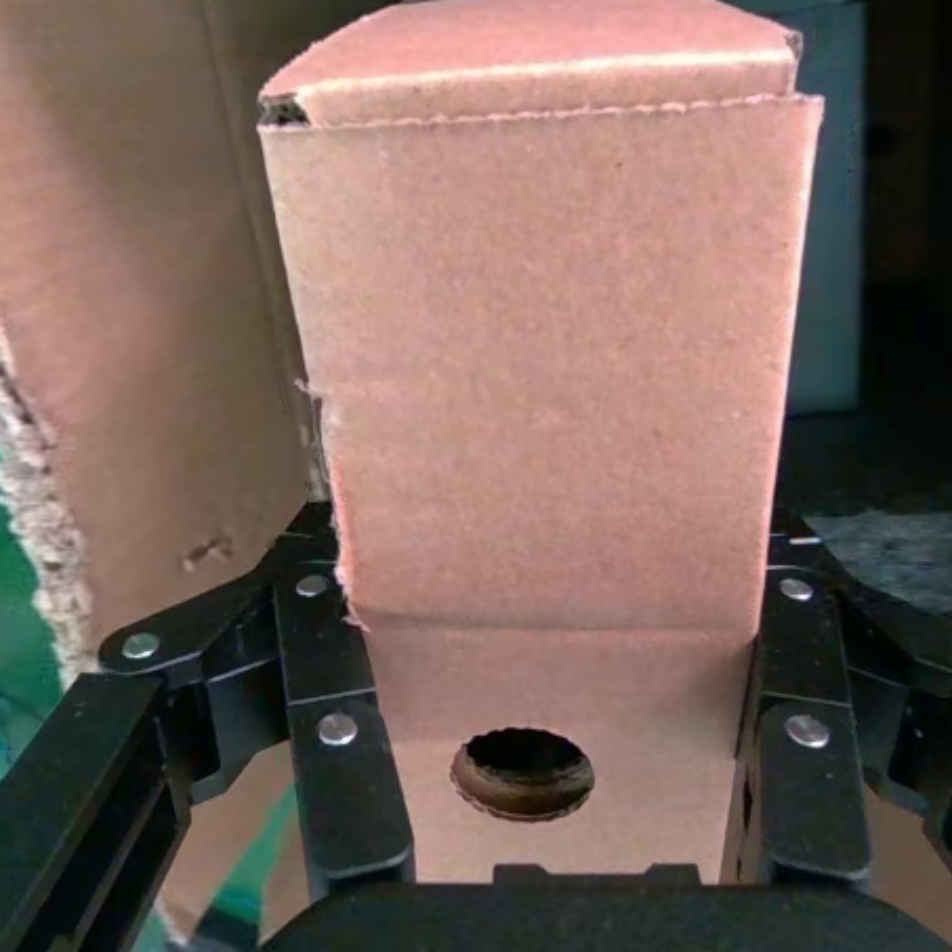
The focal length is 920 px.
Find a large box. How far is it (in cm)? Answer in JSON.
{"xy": [583, 242], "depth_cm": 9.5}
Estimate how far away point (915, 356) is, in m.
0.46
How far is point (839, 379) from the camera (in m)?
0.43
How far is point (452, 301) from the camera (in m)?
0.10
